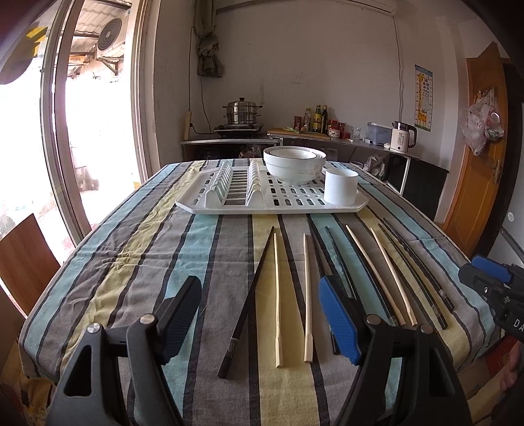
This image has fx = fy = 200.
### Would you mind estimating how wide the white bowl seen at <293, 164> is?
131 millimetres.

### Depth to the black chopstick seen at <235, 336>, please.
159 millimetres.

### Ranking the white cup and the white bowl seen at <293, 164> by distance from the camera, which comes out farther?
The white bowl.

